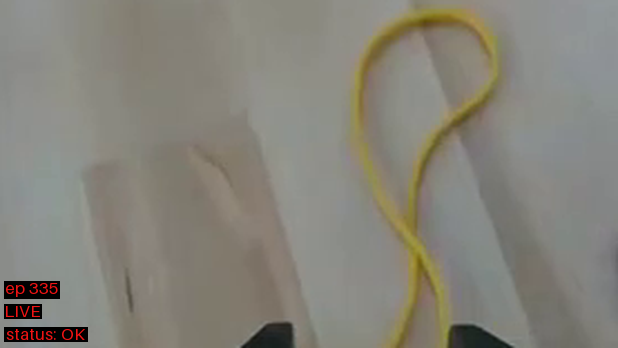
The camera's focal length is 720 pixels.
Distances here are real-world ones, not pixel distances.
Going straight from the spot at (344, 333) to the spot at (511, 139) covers 2.2 in.
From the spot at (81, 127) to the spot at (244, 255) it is 2.1 in.
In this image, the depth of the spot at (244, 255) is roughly 6.4 in.
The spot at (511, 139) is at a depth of 6.3 in.
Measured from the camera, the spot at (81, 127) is 7.0 in away.
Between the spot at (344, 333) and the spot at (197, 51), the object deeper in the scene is the spot at (197, 51).
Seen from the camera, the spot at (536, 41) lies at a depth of 6.5 in.
